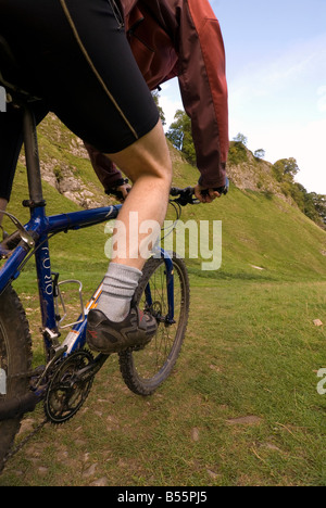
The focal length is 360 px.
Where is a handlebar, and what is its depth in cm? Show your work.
Pixel: (182, 193)
Edge pixels: (107, 193), (227, 192)
Apparent size = √((227 - 107)² + (193 - 192)²) = 120 px
True size ≈ 50.8 cm
Depth = focal length · true size / apparent size = 360 · 50.8 / 120 = 152.4 cm
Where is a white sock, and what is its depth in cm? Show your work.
Pixel: (118, 291)
Edge pixels: (111, 320), (125, 265)
Apparent size = √((125 - 111)² + (320 - 265)²) = 57 px
True size ≈ 15.3 cm
Depth = focal length · true size / apparent size = 360 · 15.3 / 57 = 96.6 cm
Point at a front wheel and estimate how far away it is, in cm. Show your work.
Pixel: (167, 331)
Edge pixels: (143, 394), (174, 254)
Apparent size = √((174 - 143)² + (394 - 254)²) = 143 px
True size ≈ 68.5 cm
Depth = focal length · true size / apparent size = 360 · 68.5 / 143 = 172.4 cm
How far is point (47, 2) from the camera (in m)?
0.774
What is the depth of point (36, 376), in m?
1.098
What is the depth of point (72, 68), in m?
0.826
